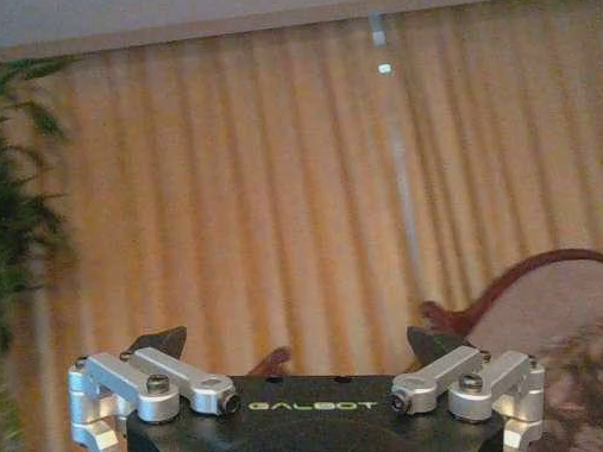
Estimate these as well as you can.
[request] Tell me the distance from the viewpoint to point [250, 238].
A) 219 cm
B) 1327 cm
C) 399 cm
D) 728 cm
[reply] A) 219 cm
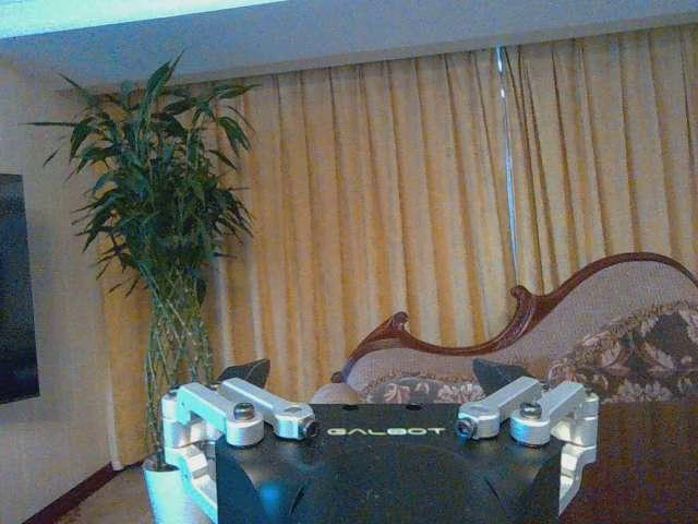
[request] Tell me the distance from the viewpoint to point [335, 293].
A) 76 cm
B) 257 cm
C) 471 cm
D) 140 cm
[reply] B) 257 cm
